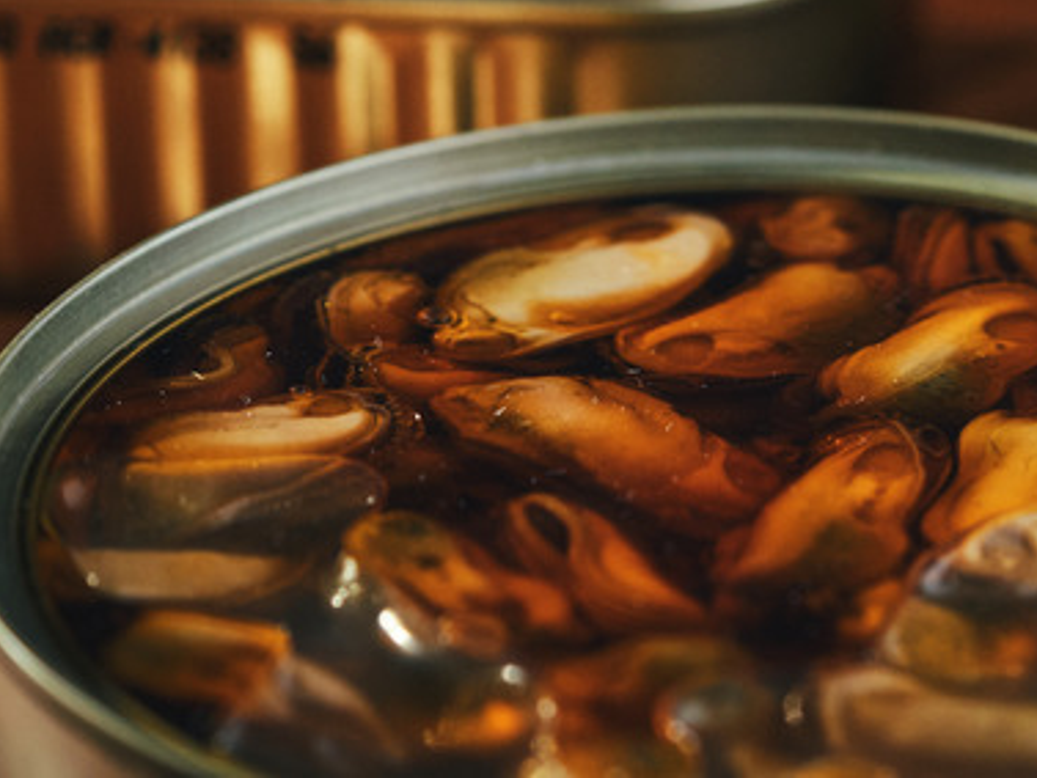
Depth to the cooked mussel @ (614, 446), please. (Unit: cm)
=> 22.3
